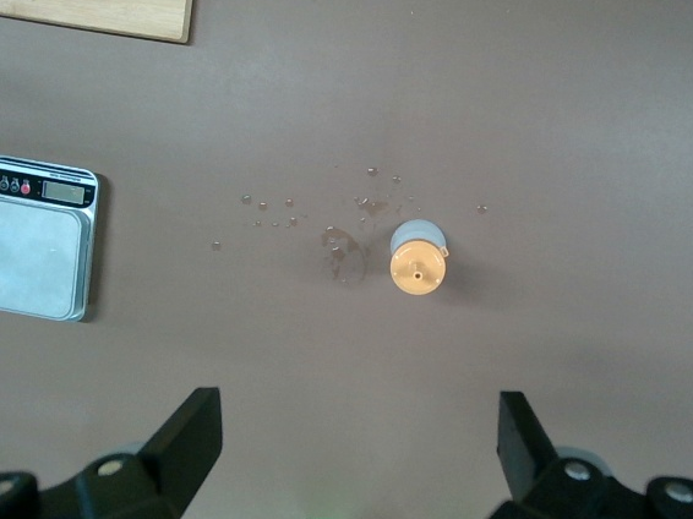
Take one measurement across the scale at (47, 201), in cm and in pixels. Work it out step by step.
Real size ≈ 19.8 cm
Edges: (35, 316), (50, 164)
Size in the image = √((50 − 35)² + (316 − 164)²) = 153 px
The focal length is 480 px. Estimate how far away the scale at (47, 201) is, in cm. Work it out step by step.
Depth = focal length × real size / size in the image = 480 × 19.8 / 153 = 62.1 cm
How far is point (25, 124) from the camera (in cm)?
62.2
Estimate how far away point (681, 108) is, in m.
0.580
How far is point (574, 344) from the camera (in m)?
0.615
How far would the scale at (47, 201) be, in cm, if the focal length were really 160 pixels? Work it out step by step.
Depth = focal length × real size / size in the image = 160 × 19.8 / 153 = 20.7 cm
